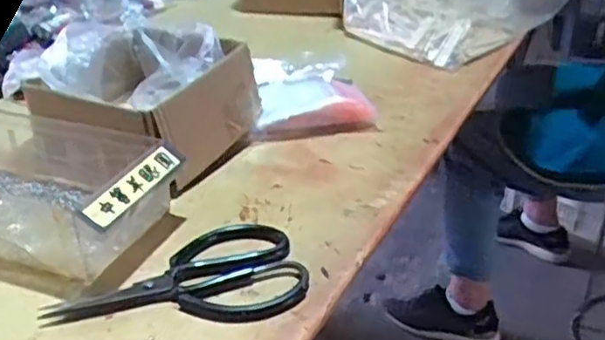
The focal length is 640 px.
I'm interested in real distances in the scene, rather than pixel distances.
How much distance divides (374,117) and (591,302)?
1168 mm

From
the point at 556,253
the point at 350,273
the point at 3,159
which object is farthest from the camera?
the point at 556,253

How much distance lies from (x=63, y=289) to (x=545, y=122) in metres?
0.918

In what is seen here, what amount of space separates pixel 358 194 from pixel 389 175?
0.165ft

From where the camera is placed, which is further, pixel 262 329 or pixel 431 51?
pixel 431 51

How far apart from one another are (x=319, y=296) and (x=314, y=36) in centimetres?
66.6

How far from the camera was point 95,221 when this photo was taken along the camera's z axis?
461 mm

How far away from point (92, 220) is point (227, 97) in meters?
0.228

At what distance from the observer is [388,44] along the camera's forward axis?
95.1 cm

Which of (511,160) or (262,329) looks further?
(511,160)

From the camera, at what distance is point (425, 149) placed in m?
0.670

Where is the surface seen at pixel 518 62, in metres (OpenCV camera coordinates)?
(0.496, -0.248, 1.466)

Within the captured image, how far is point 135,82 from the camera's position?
75.3cm

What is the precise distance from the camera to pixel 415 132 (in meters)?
0.718

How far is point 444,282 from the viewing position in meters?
1.535

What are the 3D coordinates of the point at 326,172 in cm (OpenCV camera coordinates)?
(2.3, 0.2, 63.1)

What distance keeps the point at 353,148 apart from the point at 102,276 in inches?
11.78

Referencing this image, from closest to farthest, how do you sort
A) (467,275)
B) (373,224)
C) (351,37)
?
(373,224)
(351,37)
(467,275)

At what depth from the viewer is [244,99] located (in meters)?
0.674

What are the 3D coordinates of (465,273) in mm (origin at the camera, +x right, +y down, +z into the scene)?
(363, 230, 1422)

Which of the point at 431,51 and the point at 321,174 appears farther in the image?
the point at 431,51

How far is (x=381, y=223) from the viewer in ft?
1.799

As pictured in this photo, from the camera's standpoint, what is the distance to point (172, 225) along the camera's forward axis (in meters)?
0.567
